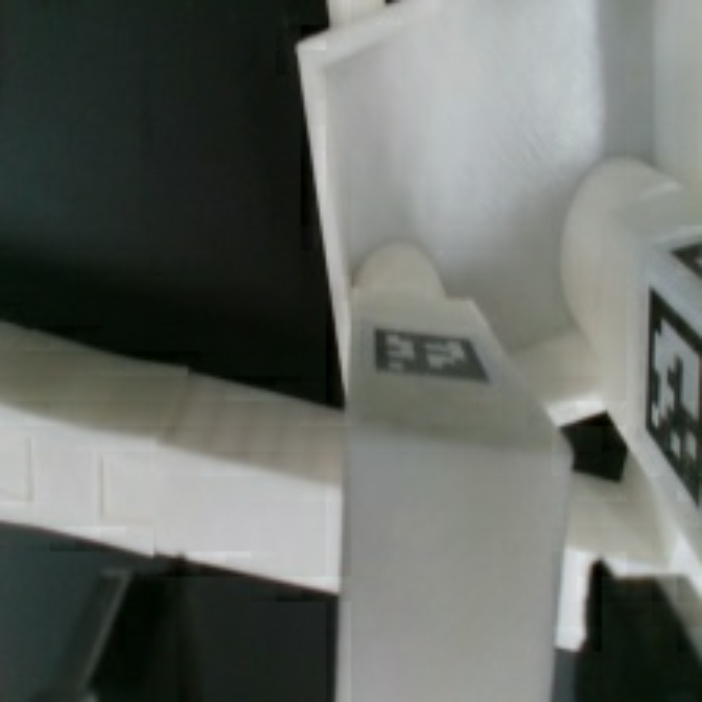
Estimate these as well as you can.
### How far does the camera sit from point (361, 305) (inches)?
5 inches

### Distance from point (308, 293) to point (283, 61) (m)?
0.04 meters

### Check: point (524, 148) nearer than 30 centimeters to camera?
Yes

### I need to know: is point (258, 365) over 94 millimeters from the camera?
Yes

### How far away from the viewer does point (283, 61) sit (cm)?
15 centimeters

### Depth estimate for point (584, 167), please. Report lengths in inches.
6 inches

